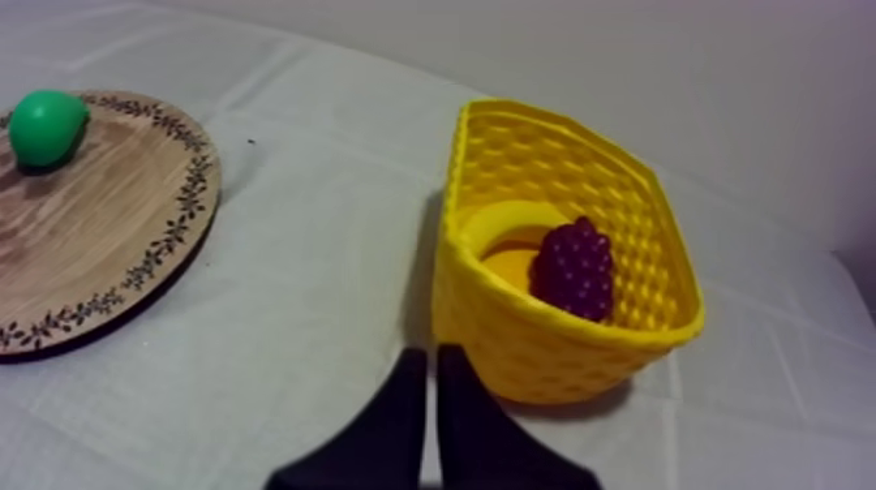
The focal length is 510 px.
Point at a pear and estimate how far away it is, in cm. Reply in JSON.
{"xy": [47, 128], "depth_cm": 30.2}
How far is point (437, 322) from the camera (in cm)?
30.8
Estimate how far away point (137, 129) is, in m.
0.39
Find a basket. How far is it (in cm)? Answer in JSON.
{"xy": [548, 347], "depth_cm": 26.2}
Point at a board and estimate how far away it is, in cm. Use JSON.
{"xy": [90, 235], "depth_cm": 29.8}
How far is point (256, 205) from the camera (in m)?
0.38
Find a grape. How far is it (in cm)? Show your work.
Pixel: (575, 267)
Opposite edges: (531, 269), (613, 269)
Size in pixels = 613 − 531 = 82 px
True size ≈ 6.5 cm
Distance from the camera = focal length × true size / size in pixels = 510 × 6.5 / 82 = 40.4 cm
